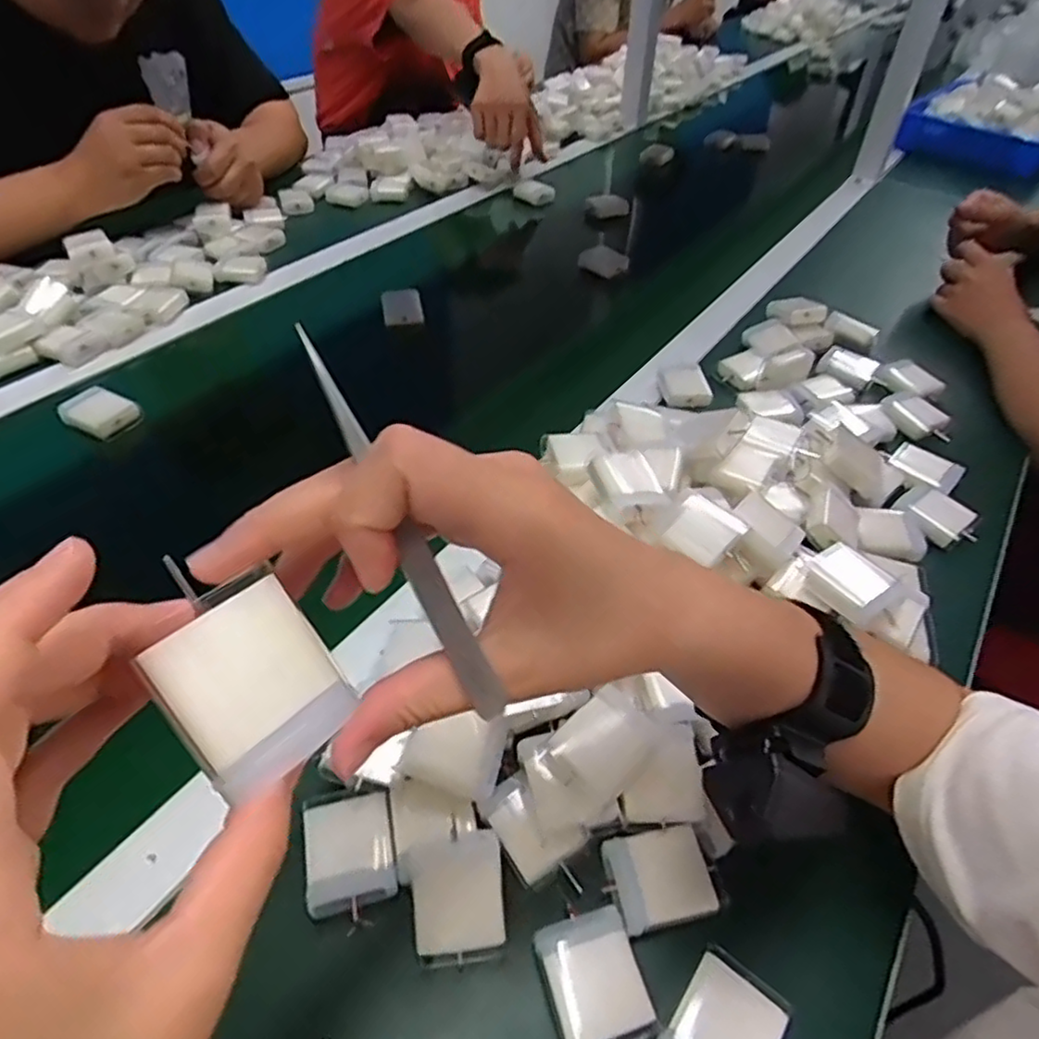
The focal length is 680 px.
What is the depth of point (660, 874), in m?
0.328
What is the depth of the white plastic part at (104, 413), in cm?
57.7
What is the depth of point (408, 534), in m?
0.183
